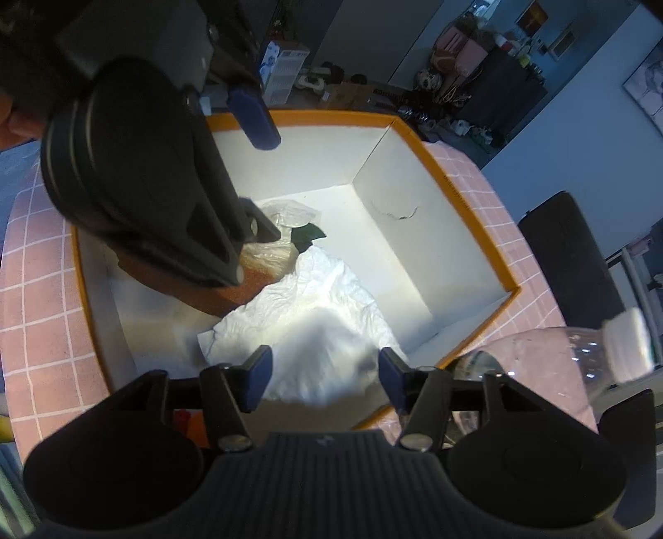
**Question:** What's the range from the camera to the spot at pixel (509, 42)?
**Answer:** The camera is 171.7 centimetres from the spot at pixel (509, 42).

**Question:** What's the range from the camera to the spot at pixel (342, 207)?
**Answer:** The camera is 35.9 centimetres from the spot at pixel (342, 207).

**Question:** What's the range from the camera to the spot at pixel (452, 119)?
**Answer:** The camera is 240.4 centimetres from the spot at pixel (452, 119).

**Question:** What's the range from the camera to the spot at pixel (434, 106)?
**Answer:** The camera is 220.5 centimetres from the spot at pixel (434, 106).

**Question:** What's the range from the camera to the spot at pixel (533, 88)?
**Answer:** The camera is 216.7 centimetres from the spot at pixel (533, 88).

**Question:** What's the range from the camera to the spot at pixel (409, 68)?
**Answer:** The camera is 207.1 centimetres from the spot at pixel (409, 68).

